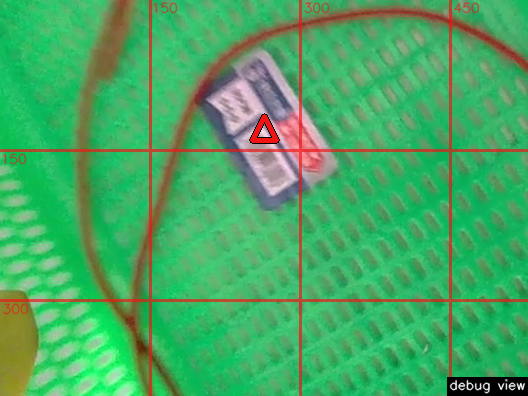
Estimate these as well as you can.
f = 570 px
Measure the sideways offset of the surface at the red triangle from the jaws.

left: 19 millimeters

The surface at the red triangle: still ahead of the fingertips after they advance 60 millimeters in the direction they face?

yep

